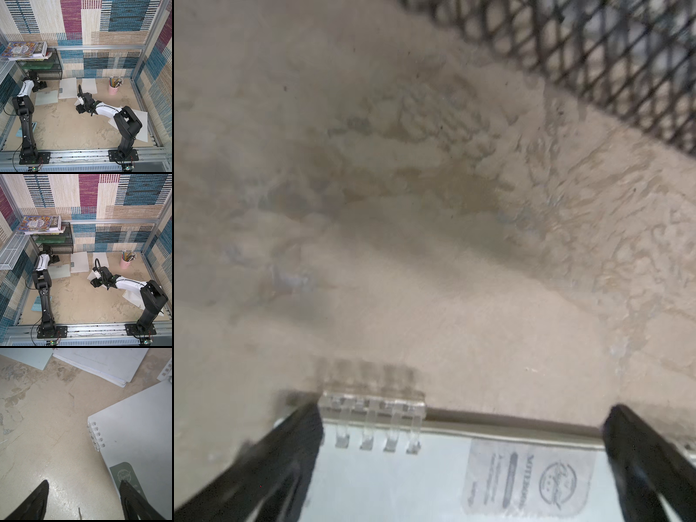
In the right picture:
Q: The cover label at pixel (528, 479) — how far ahead of the fingertips along the approach axis? Reply in plain English.
A: I'd say 1.1 centimetres.
Q: To center the cover label at pixel (528, 479) on the gripper's axis, what sideways and vertical motion is required? Reply in plain English.
A: Correction is 2.7 centimetres right and 5.5 centimetres down.
